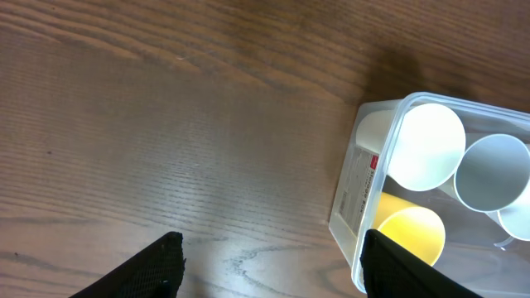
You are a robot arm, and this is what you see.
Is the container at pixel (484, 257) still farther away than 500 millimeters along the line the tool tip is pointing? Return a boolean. false
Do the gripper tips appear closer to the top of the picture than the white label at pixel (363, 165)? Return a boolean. False.
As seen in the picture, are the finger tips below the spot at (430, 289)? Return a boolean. False.
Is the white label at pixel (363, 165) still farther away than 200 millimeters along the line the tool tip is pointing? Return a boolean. false
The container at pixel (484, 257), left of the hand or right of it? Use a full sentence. Measured against the claw, the container at pixel (484, 257) lies right.
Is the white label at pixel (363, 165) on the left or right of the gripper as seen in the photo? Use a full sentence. In this image, the white label at pixel (363, 165) sits on the gripper's right.
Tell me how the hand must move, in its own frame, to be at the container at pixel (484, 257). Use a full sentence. The TCP reaches the container at pixel (484, 257) after a tool-frame translation of 312 millimeters to the right, 234 millimeters down and 204 millimeters forward.
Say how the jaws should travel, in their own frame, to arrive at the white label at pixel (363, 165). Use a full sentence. Measured from the fingertips in the gripper's own frame, the white label at pixel (363, 165) lies 94 millimeters to the right, 56 millimeters down and 157 millimeters forward.
